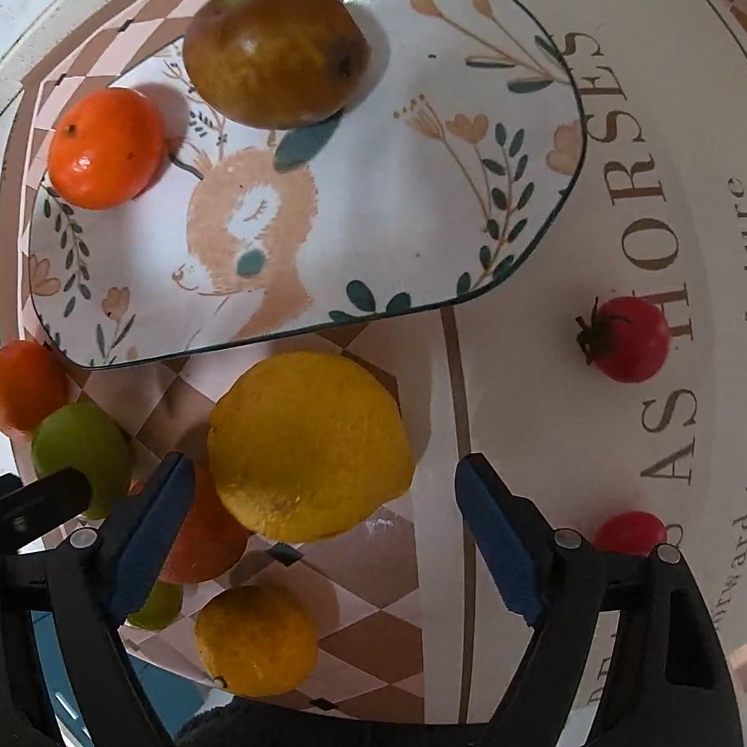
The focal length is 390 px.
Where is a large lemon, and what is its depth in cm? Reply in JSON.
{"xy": [310, 450], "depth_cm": 9.8}
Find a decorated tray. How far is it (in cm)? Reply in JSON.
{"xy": [409, 203], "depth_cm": 12.9}
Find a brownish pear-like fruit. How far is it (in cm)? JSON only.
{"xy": [275, 54], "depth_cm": 9.2}
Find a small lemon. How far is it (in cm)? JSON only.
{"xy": [257, 642], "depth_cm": 12.6}
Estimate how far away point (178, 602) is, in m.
0.167
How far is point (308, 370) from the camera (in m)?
0.108
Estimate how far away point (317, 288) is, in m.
0.134
